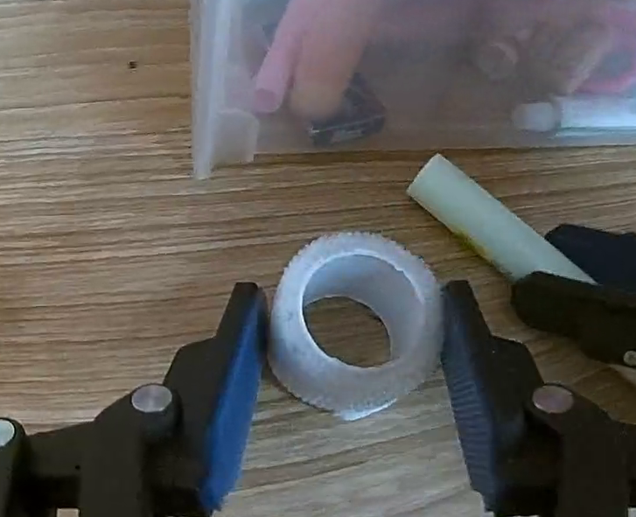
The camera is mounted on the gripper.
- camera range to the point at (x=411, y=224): 15.9 cm
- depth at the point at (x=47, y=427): 11.2 cm
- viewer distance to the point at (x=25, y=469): 7.1 cm
